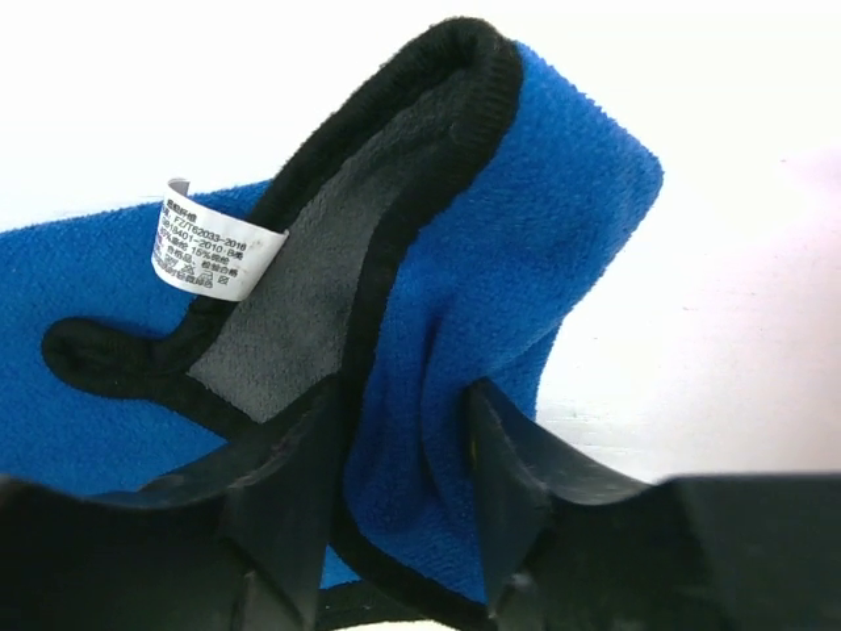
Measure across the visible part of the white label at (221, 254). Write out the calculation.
True size: about 2.6 cm
Edge pixels: (158, 222), (260, 275)
Apparent size = sqrt((260 - 158)^2 + (275 - 222)^2) = 115 px
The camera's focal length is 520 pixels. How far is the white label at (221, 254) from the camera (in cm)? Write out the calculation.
Distance = focal length * true size / apparent size = 520 * 2.6 / 115 = 11.8 cm
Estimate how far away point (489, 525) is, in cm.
9.1
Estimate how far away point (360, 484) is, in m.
0.136
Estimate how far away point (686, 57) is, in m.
0.139
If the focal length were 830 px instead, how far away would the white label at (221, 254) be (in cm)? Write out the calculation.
Distance = focal length * true size / apparent size = 830 * 2.6 / 115 = 18.8 cm
